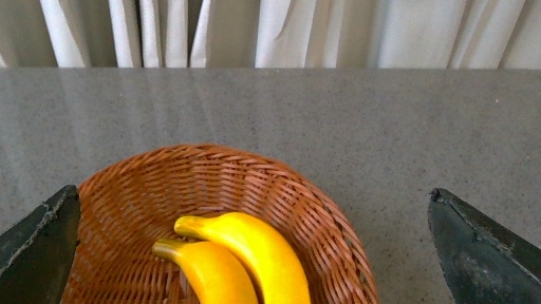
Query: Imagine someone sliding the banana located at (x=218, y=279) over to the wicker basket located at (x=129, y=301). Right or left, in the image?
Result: Left
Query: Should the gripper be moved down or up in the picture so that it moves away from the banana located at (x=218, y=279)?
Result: Up
